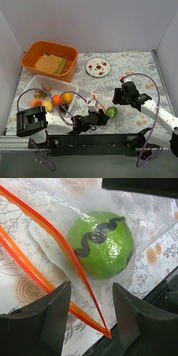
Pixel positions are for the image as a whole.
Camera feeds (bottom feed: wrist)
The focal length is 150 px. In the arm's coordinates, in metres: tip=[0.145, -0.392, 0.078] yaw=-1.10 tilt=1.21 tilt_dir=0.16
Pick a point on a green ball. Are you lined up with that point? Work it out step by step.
Green ball: pixel (101, 245)
Where the gripper would land if lowered straight down: (64, 289)
Error right in the picture ≈ 0.003 m
Error up in the picture ≈ 0.042 m
Picture right, in the arm's axes = (cos(yaw), sin(yaw)) = (cos(-1.10), sin(-1.10)) = (0.454, -0.891)
Picture up, in the arm's axes = (-sin(yaw), cos(yaw)) = (0.891, 0.454)
Move = error right × picture right + error up × picture up = 0.003 × (0.454, -0.891) + 0.042 × (0.891, 0.454) = (0.039, 0.016) m
Target = tip + move = (0.145, -0.392) + (0.039, 0.016) = (0.184, -0.376) m
Length of the move = √(0.039² + 0.016²) = 0.042 m
Lined up (within 0.02 m)? 0.042 ≥ 0.02, so no
